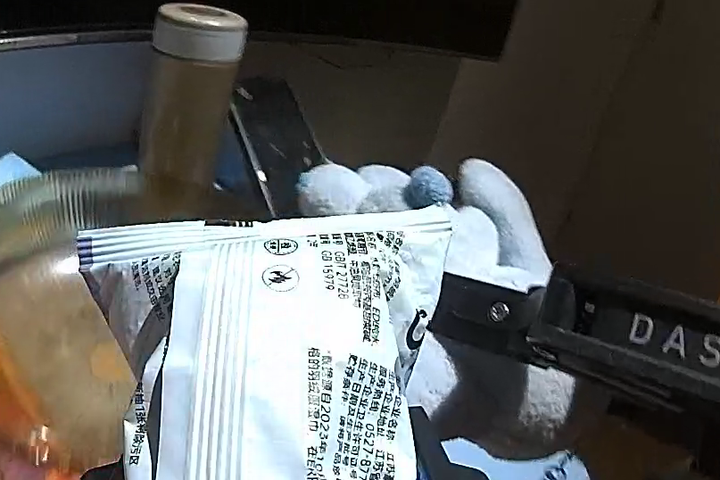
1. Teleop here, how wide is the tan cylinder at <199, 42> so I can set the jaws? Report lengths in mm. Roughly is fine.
Close to 65 millimetres.
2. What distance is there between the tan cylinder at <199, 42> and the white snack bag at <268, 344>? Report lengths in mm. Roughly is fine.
Roughly 336 millimetres in a straight line.
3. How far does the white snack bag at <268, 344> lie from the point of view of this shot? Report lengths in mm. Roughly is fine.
Estimated at 98 millimetres.
